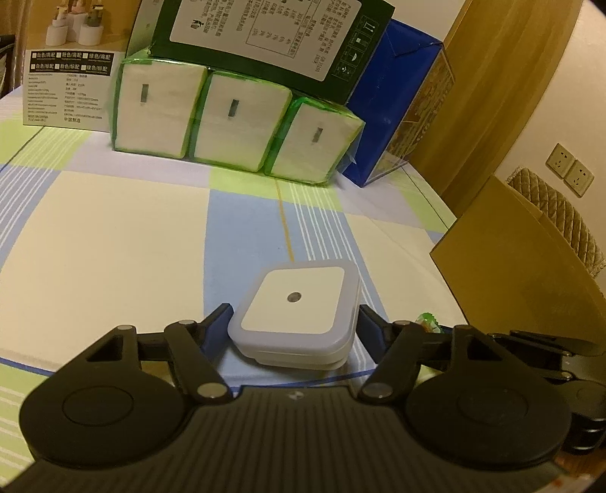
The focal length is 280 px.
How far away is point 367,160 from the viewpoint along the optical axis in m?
0.357

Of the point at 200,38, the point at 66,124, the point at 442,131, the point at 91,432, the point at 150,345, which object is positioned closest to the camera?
the point at 91,432

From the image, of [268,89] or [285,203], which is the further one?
[285,203]

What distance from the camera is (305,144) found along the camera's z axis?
283mm

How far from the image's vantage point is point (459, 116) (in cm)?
57.9

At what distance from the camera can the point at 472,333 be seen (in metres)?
0.082

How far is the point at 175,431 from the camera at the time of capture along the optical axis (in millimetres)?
44

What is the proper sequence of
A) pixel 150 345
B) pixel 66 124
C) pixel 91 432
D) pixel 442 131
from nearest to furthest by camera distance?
pixel 91 432 < pixel 150 345 < pixel 66 124 < pixel 442 131

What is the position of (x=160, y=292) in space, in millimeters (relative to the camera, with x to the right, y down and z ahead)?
(-83, 32, 157)

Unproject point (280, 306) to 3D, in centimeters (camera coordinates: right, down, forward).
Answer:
(-0.8, 3.3, 13.9)

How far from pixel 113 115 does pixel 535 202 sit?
3.180 feet

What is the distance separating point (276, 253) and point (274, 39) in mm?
187

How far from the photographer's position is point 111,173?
0.206 meters

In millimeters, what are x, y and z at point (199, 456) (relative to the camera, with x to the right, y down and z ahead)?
(-18, 40, 39)

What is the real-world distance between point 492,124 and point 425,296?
69.1 cm

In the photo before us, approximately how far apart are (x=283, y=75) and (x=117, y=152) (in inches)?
6.92

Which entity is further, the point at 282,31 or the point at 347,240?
the point at 347,240

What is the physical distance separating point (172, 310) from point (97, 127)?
0.749ft

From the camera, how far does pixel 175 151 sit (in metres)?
0.250

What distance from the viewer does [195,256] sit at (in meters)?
0.188

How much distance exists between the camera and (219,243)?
0.206 m

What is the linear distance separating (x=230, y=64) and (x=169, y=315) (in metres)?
0.209

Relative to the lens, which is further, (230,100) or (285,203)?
(285,203)
